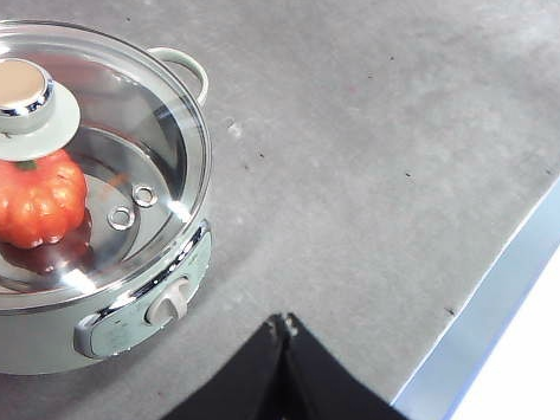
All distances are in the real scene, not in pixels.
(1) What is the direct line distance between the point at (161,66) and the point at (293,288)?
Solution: 0.226 meters
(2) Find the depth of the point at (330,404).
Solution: 0.086 meters
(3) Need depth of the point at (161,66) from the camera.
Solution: 0.431 meters
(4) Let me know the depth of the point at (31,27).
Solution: 0.417 meters
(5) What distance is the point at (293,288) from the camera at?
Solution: 0.500 meters
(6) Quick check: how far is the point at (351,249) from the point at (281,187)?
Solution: 0.097 meters
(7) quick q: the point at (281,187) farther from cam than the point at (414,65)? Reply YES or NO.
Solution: NO
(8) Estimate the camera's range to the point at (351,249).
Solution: 0.535 meters
